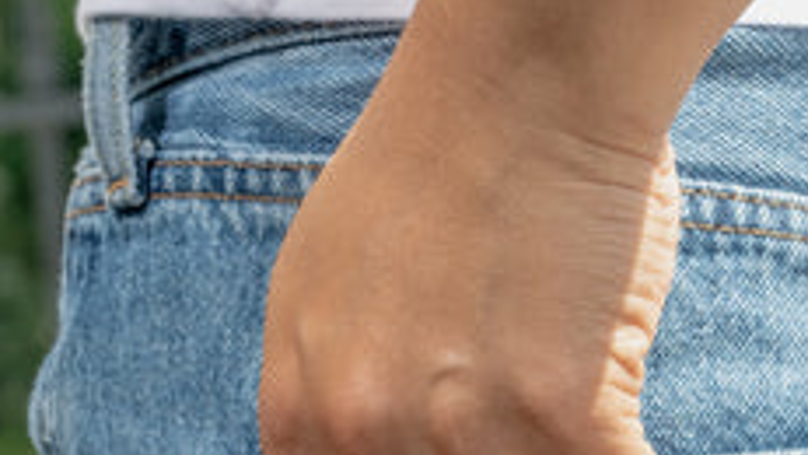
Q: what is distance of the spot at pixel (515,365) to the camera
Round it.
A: Roughly 59 centimeters.
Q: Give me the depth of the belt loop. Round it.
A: About 66 centimeters.
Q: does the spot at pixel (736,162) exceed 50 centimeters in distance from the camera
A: Yep
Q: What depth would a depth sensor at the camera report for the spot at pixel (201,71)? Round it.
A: It's about 66 centimeters away.
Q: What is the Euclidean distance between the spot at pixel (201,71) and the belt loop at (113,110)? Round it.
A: Straight line: 2 centimeters.
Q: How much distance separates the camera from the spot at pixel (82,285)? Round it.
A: Depth: 66 centimeters.
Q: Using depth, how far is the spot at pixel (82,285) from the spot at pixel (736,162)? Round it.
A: approx 14 centimeters
